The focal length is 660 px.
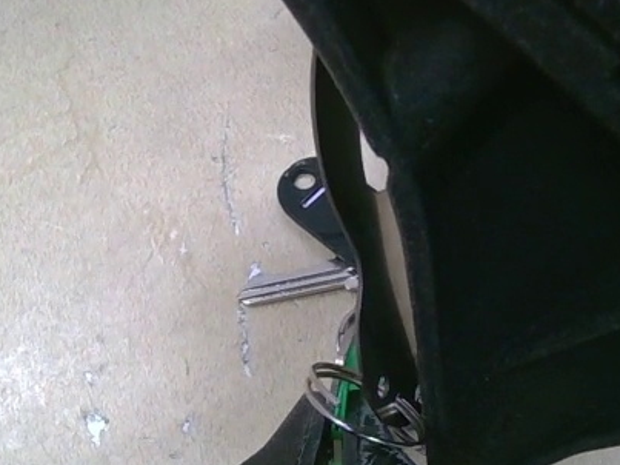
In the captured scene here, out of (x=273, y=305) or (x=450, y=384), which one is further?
(x=273, y=305)

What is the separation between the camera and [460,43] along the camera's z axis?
0.065 meters

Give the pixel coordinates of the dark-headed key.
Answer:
(311, 194)

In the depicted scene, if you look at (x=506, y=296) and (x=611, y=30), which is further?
(x=506, y=296)

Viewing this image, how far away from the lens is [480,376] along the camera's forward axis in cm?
9.9

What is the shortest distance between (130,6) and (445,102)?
17.0 centimetres

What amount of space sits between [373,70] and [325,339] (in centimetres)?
11.3

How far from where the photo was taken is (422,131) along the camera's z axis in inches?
2.77

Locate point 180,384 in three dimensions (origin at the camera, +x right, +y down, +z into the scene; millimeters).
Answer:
(-32, 39, 169)

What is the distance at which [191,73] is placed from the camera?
0.670 feet

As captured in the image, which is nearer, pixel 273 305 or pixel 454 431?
pixel 454 431

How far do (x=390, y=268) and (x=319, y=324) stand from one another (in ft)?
0.155

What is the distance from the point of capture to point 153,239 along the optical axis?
184 mm

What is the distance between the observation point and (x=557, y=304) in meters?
0.085

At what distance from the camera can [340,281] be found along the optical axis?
0.178 meters

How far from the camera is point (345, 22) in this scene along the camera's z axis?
65 millimetres

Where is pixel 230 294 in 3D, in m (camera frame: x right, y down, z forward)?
(-0.021, 0.017, 0.177)
